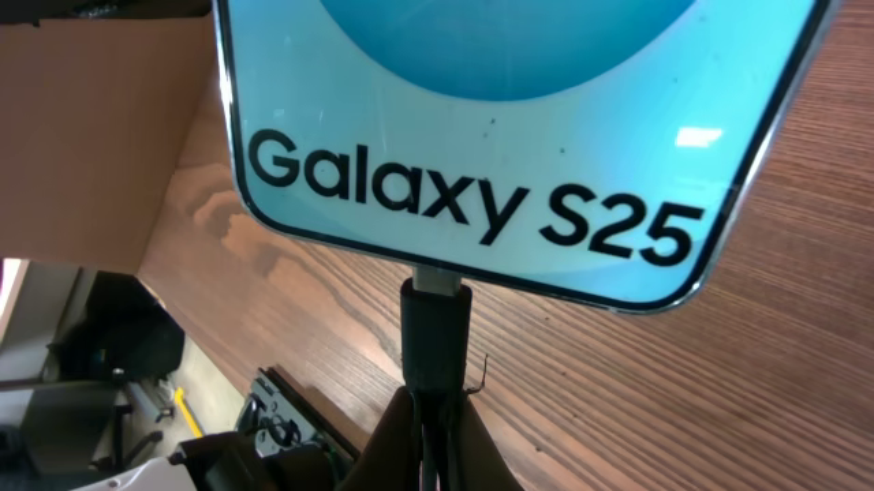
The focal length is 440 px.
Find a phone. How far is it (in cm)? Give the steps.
Location: (514, 142)
Edges: (232, 156), (764, 156)
Span in pixels = 764 - 232 = 532 px
Actual span: about 6.9 cm
Distance from the camera = focal length * actual span / span in pixels = 440 * 6.9 / 532 = 5.7 cm
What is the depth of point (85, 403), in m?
2.044
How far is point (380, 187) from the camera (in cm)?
6.2
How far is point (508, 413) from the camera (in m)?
0.353
